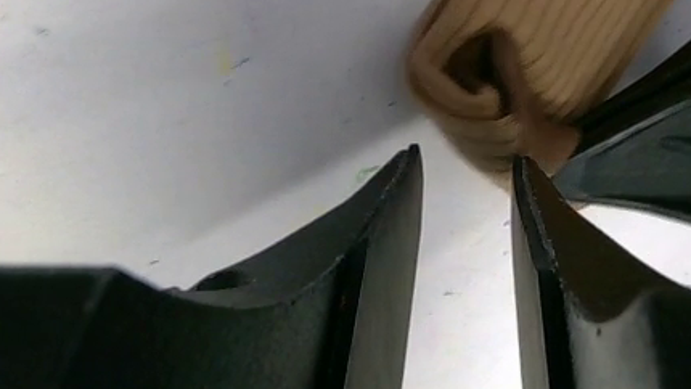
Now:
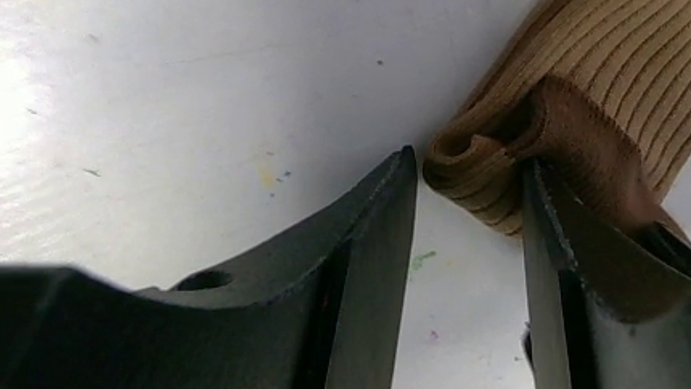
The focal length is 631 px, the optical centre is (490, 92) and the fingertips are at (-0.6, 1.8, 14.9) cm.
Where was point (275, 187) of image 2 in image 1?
[232, 74]
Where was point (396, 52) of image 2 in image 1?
out of view
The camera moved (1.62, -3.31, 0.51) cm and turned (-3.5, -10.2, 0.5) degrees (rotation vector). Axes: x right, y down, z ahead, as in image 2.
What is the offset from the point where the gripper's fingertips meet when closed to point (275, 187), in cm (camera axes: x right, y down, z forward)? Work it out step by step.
Match in image 1: (232, 74)
Lens distortion: small
Without the rotation = (232, 74) rotated by (3.5, 10.2, -0.5) degrees = (355, 39)
Shift in y = 39 − 187 = -148 px
Pixels from centre = 39 − 92 = -53 px
Depth = (focal length × move down − pixels from centre × move ahead) / shift = (631 × (-3.31) − (-53) × 0.51) / (-148) = (-2088.61 − (-27.03)) / (-148) = -2061.58 / (-148) = 13.9 cm
Right of the camera = (x − centre x) × depth / focal length = (275 − 490) × 13.9 / 631 = -4.7 cm
Down from the camera = (y − centre y) × depth / focal length = (187 − 92) × 13.9 / 631 = 2.1 cm
From the fingertips = (right, down, depth) − fingertips = (-4.7, 2.1, 13.9) − (-0.6, 1.8, 14.9) = (-4.1, 0.3, -1.0) cm
Is that point where the fingertips would close? maybe
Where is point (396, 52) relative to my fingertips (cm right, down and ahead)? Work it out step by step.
Match in image 1: out of view, so can't triangulate
Depth ≈ 13.8 cm
Right of the camera = (x − centre x) × depth / focal length = (396 − 490) × 13.8 / 631 = -2.1 cm
Down from the camera = (y − centre y) × depth / focal length = (52 − 92) × 13.8 / 631 = -0.9 cm
From the fingertips = (right, down, depth) − fingertips = (-2.1, -0.9, 13.8) − (-0.6, 1.8, 14.9) = (-1.5, -2.7, -1.1) cm
Is that point where the fingertips would close? no
